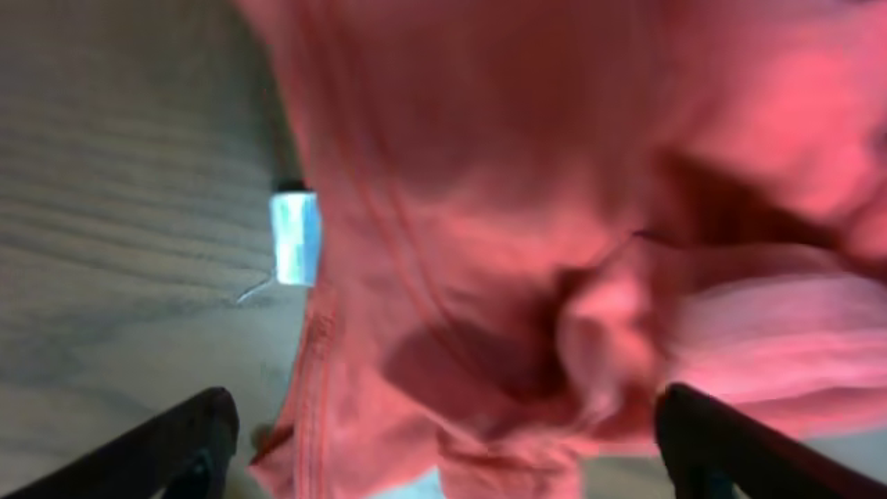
<question>Should the gripper move right or left so that it ends up closer to the wrinkled cloth at x=555, y=250?</question>
<answer>right</answer>
<question>Should the gripper translate right or left in the image frame to decrease separation from the small white label at x=294, y=240?</question>
<answer>left</answer>
<question>Along the gripper's pointing axis, does a displacement of 7 cm bring the fingertips beyond the plane level with the wrinkled cloth at x=555, y=250? Yes or no?</question>
<answer>yes</answer>
<question>Would moving the gripper ahead by 9.8 cm carry its fingertips past the small white label at x=294, y=240? Yes or no?</question>
<answer>yes</answer>
